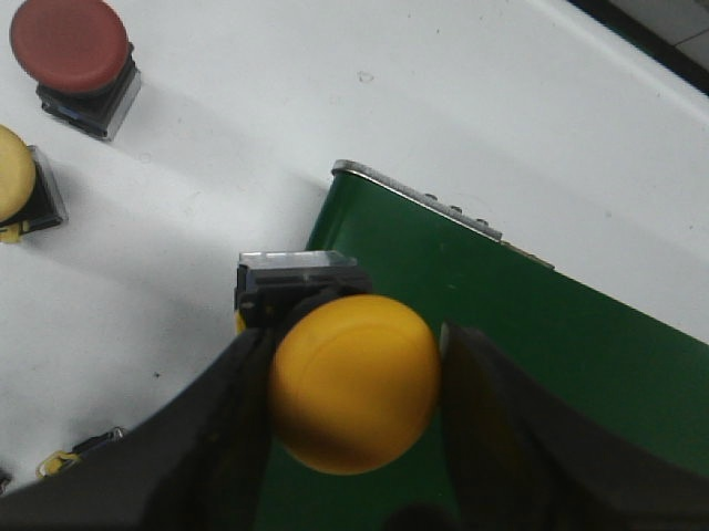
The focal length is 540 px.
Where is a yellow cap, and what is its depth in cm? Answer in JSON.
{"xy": [356, 382], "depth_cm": 11.0}
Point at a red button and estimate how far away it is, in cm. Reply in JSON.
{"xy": [70, 43], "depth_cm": 19.6}
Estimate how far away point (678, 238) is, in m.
0.37
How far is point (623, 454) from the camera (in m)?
0.07
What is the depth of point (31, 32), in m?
0.19
